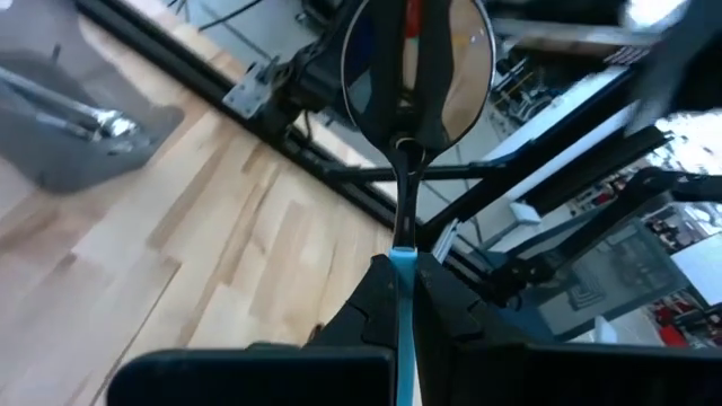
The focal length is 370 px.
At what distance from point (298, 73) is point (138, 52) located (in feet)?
0.794

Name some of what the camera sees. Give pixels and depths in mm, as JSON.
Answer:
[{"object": "blue-handled spoon", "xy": [401, 169], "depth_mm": 108}]

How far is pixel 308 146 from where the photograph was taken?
66.1cm

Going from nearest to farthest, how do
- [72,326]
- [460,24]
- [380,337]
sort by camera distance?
[380,337]
[460,24]
[72,326]

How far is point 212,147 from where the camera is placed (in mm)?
527

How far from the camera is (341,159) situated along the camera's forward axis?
2.335ft

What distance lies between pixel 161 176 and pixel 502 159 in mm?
509

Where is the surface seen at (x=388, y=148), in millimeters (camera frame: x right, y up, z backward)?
(7, 17, -107)

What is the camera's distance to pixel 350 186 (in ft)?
2.222

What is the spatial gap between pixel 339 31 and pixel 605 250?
174.0cm

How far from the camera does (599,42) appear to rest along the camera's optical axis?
0.657 ft

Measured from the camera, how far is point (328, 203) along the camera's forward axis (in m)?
0.636

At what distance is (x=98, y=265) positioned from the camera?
1.097 feet

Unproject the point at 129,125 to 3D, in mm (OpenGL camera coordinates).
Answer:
(-278, 96, -429)

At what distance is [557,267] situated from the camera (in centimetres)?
72.4

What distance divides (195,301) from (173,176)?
167 mm

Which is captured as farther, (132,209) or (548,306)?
(548,306)

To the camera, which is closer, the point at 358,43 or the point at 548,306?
the point at 358,43
